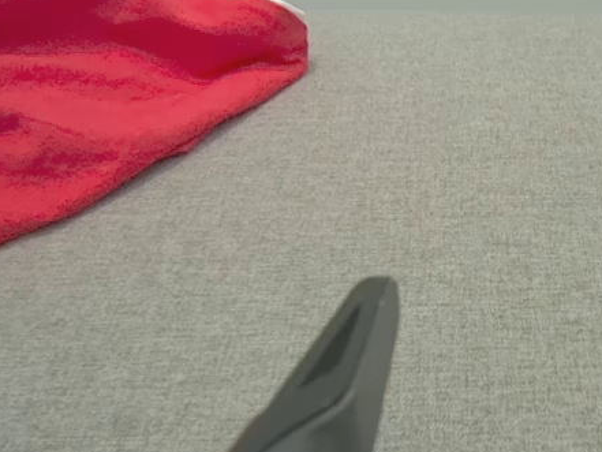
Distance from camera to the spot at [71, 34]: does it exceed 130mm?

Yes

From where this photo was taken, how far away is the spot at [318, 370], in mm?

89

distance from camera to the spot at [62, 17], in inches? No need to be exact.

13

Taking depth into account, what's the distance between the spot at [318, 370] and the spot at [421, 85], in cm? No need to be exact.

27

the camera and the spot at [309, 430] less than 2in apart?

No

